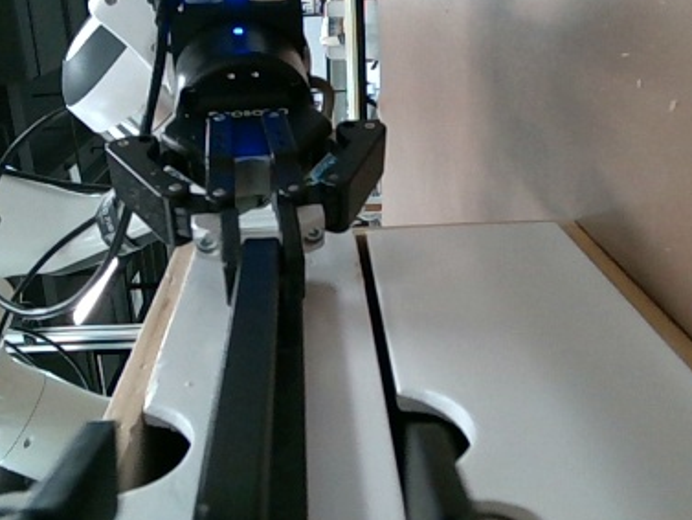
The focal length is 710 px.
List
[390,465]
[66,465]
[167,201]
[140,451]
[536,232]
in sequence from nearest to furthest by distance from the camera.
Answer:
[66,465] < [390,465] < [140,451] < [167,201] < [536,232]

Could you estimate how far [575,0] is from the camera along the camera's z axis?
0.35m

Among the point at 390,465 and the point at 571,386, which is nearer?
the point at 390,465

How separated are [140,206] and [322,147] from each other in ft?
0.28

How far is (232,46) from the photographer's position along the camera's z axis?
32.1cm

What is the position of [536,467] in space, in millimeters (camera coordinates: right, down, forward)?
(50, 54, 194)

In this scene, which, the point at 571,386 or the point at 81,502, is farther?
the point at 571,386

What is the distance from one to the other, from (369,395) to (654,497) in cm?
8.1

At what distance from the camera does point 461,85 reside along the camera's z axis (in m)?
0.63

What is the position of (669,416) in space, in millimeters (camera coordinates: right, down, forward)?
(92, 44, 211)

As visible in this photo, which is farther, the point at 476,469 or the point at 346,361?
the point at 346,361

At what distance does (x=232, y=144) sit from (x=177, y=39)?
0.08 m

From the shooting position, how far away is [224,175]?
27.4 centimetres

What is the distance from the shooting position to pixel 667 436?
0.20 meters

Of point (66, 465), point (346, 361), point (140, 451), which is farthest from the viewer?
point (346, 361)

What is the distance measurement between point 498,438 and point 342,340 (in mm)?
68

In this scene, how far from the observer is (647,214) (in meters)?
0.29

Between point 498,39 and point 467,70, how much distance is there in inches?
3.94

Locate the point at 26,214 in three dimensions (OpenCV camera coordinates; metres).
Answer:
(-0.296, -0.042, 0.642)

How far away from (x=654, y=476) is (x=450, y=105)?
0.53 metres

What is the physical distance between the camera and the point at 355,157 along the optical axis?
0.997ft

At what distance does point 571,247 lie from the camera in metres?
0.33

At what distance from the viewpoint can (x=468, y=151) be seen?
0.62 m
